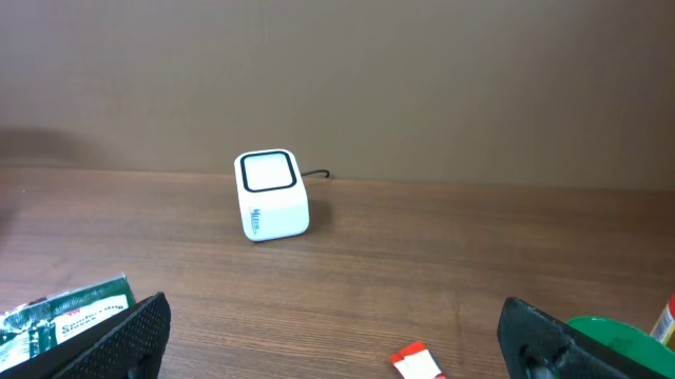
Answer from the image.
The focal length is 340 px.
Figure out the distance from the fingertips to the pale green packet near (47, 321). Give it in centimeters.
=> 36.6 centimeters
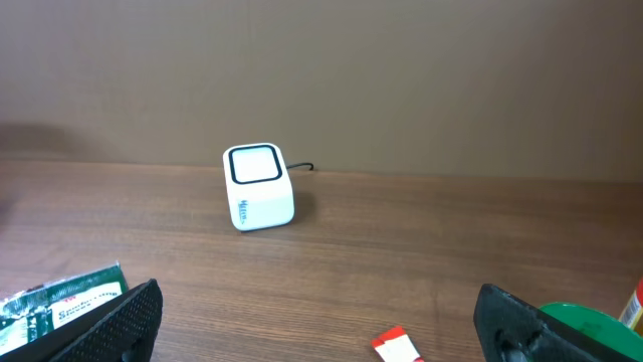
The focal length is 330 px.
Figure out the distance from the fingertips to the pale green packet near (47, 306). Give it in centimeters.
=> 36.4 centimeters
